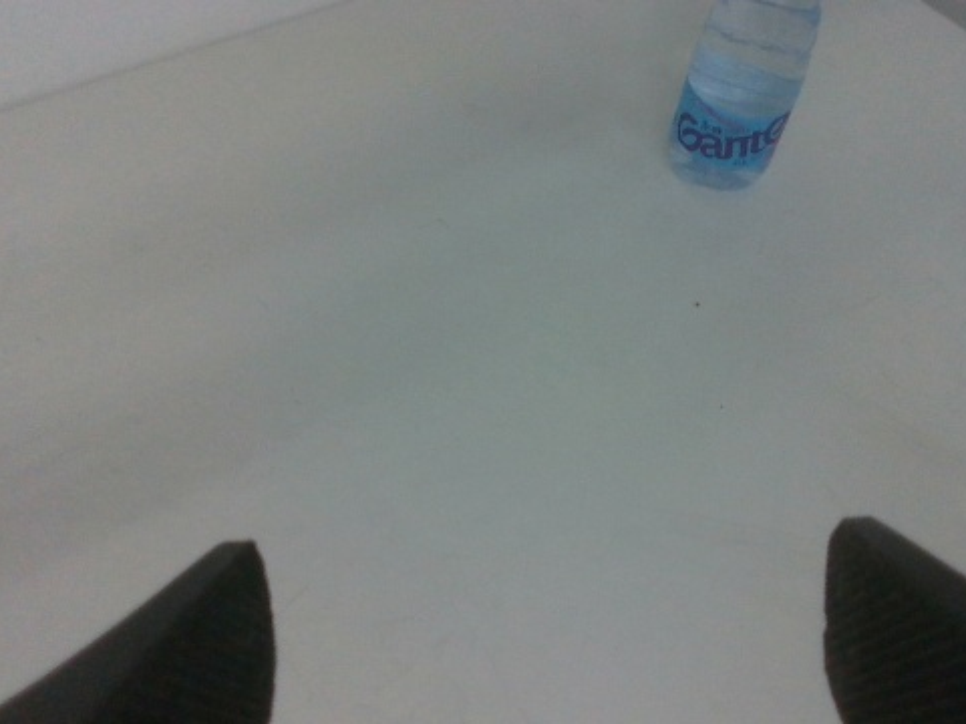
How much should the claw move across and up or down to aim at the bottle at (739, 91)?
The move is 4.4 inches to the right and 1.3 inches up.
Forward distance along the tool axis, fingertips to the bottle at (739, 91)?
16.3 inches or so.
